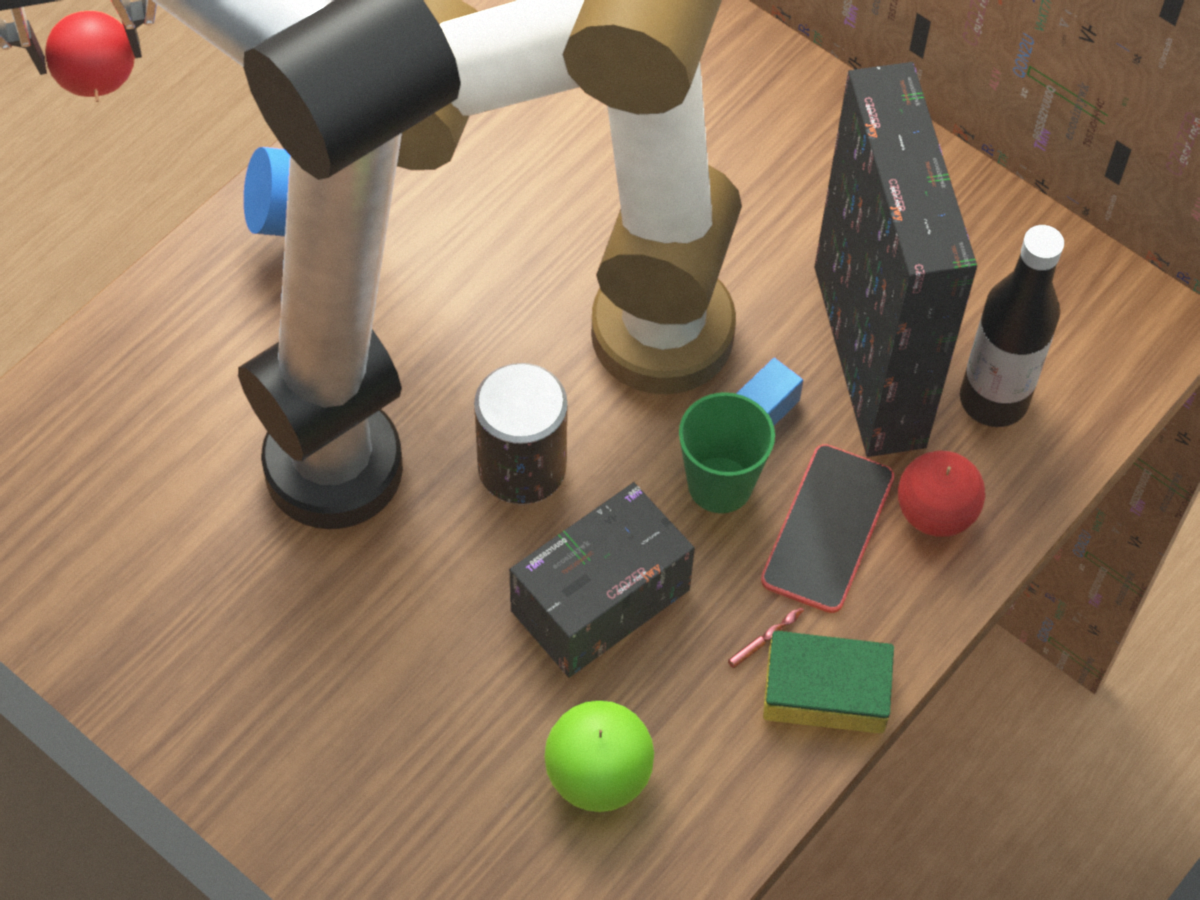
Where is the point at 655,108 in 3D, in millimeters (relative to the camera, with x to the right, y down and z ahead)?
(40, -244, 1686)

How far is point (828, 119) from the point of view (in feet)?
7.07

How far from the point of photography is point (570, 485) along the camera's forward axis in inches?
77.13

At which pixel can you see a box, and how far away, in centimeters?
(892, 259), 178.5 centimeters

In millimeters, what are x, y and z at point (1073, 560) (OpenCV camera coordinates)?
(538, 126, 2682)

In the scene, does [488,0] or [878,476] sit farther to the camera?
[488,0]

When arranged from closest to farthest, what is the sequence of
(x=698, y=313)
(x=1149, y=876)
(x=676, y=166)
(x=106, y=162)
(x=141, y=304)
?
(x=676, y=166) < (x=698, y=313) < (x=141, y=304) < (x=1149, y=876) < (x=106, y=162)

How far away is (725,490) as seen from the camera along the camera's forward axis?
1.90m

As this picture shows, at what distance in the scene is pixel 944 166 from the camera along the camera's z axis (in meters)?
1.79

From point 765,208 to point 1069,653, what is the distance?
0.96 meters

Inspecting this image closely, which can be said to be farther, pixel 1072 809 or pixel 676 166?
pixel 1072 809

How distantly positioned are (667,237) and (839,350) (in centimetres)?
24.4

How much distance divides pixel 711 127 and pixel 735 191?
0.832 ft

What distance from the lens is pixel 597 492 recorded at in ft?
6.42

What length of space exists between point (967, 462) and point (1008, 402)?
8.1 cm

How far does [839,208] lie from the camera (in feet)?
6.36

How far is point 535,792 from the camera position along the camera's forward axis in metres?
1.82

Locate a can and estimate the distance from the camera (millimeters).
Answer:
(521,433), 1856 millimeters

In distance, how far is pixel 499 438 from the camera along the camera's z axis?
1.86 meters
